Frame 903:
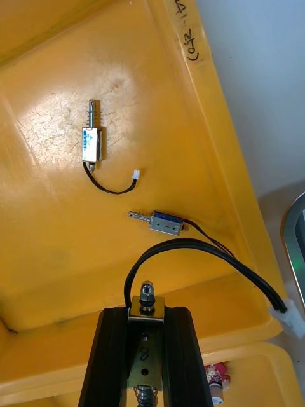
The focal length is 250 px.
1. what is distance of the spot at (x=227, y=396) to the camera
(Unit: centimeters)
31.8 centimetres
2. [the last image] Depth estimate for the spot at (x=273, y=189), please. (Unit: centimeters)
23.0 centimetres
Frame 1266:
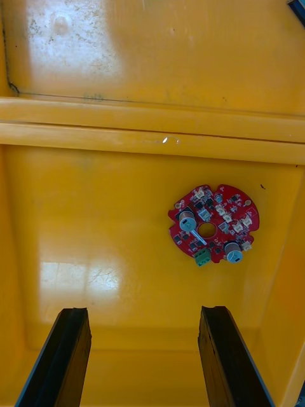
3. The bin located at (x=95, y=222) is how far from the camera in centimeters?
26.5 centimetres
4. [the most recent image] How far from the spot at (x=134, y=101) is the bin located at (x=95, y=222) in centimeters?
12.8 centimetres
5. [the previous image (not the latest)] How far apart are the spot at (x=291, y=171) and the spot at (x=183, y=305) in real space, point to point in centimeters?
16.5 centimetres
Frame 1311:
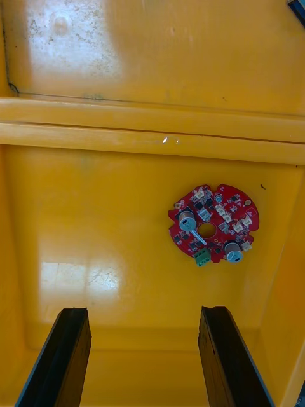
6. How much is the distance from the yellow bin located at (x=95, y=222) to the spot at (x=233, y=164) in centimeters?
15.3 centimetres
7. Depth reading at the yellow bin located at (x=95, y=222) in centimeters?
26.5 centimetres
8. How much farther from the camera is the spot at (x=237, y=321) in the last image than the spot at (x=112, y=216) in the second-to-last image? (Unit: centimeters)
5.8 centimetres
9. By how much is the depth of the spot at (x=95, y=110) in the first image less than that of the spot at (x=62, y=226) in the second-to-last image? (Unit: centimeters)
4.9 centimetres
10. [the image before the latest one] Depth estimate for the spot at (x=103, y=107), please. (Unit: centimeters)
16.6 centimetres
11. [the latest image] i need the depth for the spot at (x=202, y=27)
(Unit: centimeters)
20.9 centimetres
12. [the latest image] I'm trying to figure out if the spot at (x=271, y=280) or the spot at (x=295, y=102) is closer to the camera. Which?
the spot at (x=295, y=102)
